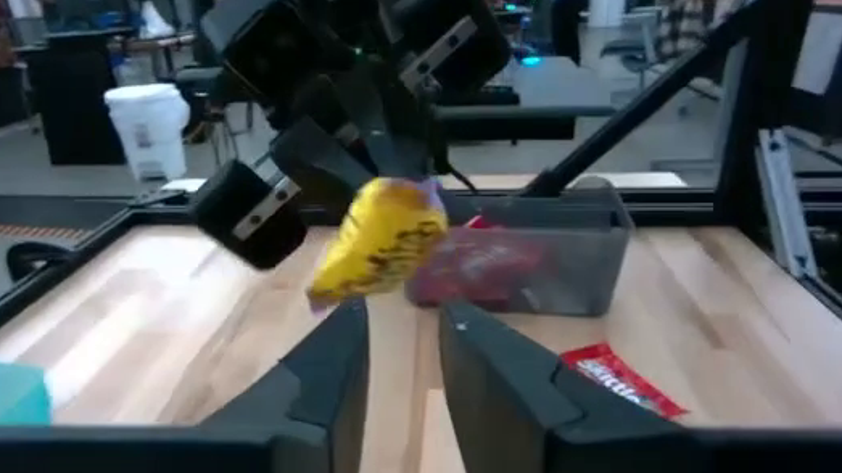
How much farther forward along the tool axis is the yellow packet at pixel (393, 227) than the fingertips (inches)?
1.6
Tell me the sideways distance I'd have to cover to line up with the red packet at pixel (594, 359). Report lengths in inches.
right: 6.3
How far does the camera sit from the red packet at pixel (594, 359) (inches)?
14.7
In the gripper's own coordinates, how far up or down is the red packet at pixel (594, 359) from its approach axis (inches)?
down: 6.4
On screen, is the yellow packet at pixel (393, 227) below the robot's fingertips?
no
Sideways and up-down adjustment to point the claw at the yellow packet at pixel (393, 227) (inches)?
left: 0.0, up: 0.2
